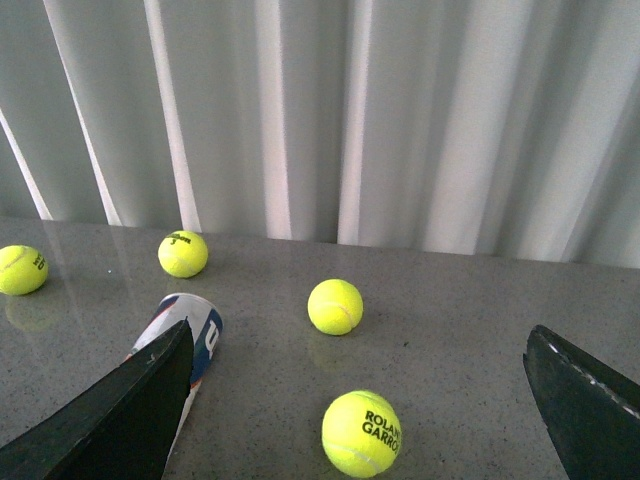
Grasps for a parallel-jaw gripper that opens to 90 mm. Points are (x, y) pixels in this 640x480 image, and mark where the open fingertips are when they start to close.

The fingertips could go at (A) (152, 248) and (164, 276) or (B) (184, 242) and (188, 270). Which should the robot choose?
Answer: B

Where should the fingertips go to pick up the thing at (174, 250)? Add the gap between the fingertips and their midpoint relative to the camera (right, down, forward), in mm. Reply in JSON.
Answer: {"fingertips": [[152, 256], [213, 254]], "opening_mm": 86, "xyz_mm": [-200, 15, 578]}

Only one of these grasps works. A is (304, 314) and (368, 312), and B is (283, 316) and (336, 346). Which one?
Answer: A

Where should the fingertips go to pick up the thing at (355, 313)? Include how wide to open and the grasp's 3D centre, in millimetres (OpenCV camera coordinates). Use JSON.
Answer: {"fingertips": [[302, 316], [369, 304]], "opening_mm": 86, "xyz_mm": [20, 80, 486]}

